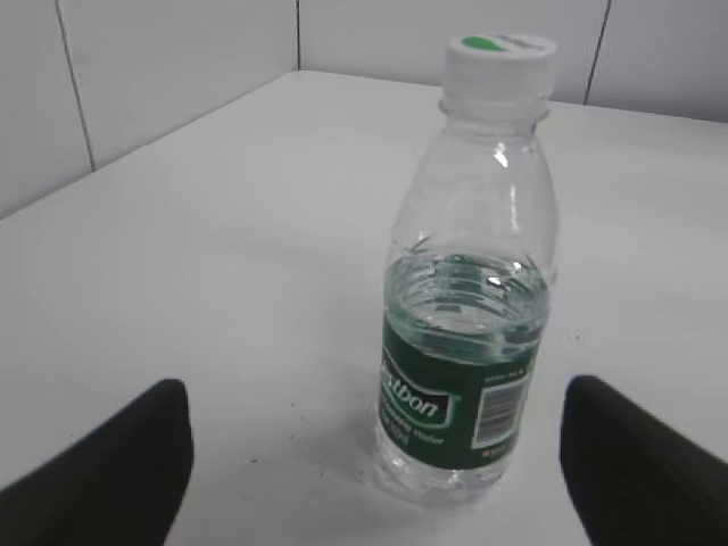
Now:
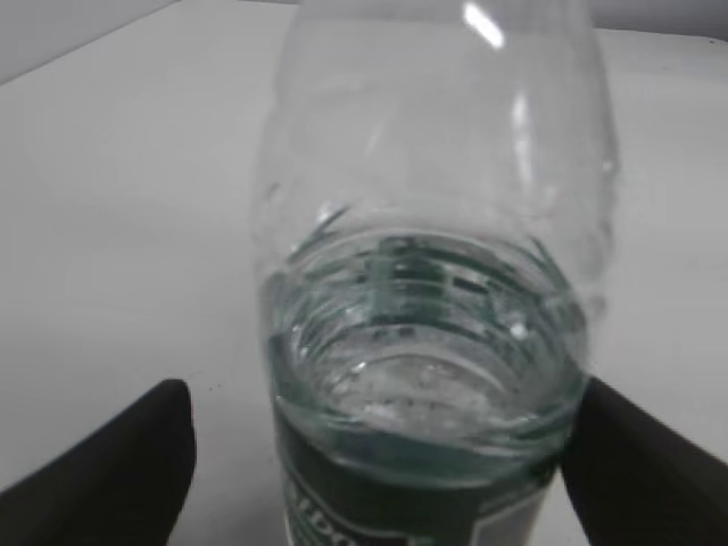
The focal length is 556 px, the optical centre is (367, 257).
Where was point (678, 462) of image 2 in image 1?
on the gripper
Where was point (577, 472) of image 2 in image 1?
on the gripper
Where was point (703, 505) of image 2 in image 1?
on the gripper
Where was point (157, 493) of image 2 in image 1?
on the gripper
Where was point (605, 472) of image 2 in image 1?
on the gripper
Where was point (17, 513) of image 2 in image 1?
on the gripper
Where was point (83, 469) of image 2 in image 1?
on the gripper
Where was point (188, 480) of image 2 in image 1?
on the gripper
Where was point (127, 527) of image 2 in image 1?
on the gripper
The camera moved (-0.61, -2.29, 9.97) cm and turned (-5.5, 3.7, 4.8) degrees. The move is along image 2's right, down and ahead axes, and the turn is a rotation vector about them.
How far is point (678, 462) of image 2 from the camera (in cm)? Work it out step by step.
In image 1: it moves with the camera, so can't triangulate
Depth by eye ≈ 8.4 cm
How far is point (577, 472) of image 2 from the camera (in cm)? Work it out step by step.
In image 1: it moves with the camera, so can't triangulate
Depth by eye ≈ 11.1 cm
